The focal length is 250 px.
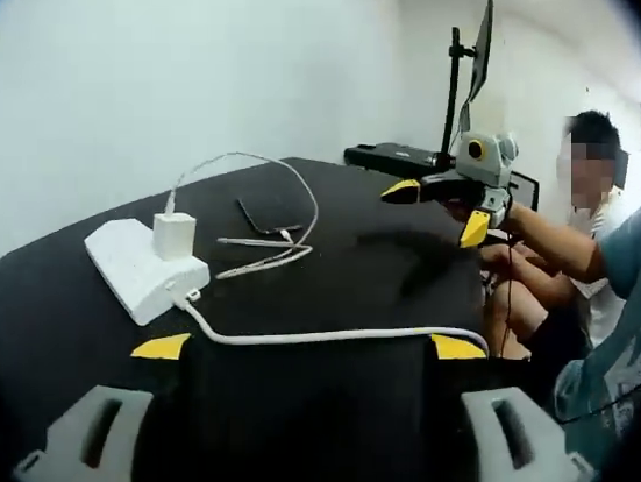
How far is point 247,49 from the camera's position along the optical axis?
0.558 meters

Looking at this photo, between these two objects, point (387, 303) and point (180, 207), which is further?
point (180, 207)

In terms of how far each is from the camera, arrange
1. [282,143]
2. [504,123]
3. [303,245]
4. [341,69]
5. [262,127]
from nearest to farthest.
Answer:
[303,245]
[262,127]
[282,143]
[341,69]
[504,123]

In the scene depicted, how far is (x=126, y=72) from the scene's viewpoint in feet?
1.004

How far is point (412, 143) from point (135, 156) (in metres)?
2.388

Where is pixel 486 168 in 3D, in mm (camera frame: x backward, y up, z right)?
(-263, 93, 224)

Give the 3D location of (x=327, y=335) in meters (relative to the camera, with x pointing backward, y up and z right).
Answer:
(-0.190, -0.077, 0.006)

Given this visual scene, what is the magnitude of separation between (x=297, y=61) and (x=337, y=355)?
973mm

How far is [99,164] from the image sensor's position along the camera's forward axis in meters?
0.345

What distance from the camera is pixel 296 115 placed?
2.904 ft

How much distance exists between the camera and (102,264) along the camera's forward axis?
206 millimetres

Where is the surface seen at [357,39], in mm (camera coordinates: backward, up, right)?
(-1067, 1168, 241)

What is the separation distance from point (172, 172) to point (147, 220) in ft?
0.704

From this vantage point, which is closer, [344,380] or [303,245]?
[344,380]

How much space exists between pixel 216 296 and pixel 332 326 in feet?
0.408

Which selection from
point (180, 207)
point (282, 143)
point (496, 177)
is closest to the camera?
point (496, 177)

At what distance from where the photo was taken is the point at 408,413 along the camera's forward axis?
14.4 centimetres

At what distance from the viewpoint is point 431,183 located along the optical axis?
31.3cm

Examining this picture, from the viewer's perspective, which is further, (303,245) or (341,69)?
(341,69)

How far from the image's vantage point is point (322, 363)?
18.6cm

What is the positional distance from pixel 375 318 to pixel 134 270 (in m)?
0.257

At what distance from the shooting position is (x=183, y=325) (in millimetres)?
198

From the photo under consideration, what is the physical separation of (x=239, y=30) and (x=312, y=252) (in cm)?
68.7
